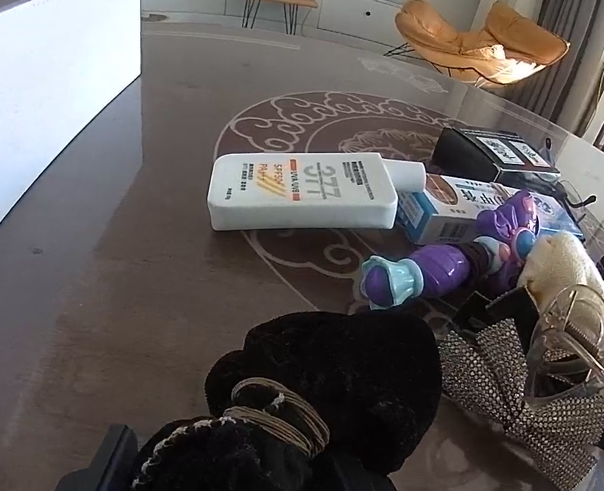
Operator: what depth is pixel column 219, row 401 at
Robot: 10.7 cm from the camera.
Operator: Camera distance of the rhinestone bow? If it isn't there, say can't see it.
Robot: That's 13.5 cm.
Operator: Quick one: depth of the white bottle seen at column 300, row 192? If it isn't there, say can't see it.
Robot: I'd say 18.8 cm.
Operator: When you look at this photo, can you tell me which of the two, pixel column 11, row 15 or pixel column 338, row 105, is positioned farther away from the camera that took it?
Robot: Pixel column 338, row 105, it's more distant.
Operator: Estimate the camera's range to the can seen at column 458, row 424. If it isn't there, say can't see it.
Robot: can't see it
